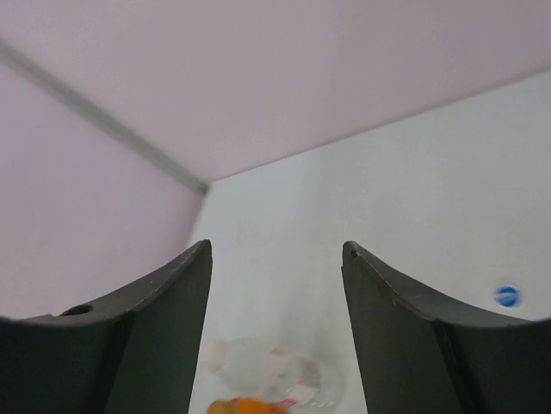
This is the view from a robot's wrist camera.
Q1. Robot, how far are your fingertips from the bottle @ (280, 375)?
(A) 2.2 in
(B) 11.4 in
(C) 3.8 in
(D) 6.6 in
A1. (B)

Q2. how far forward along the approach axis is the white cap @ (213, 349) relative to the finger tips
A2. 1.0 in.

Q3. Estimate the left/right move needed to align the gripper with the white cap @ (213, 349).
(A) left: 2.6 in
(B) right: 2.6 in
A3. (A)

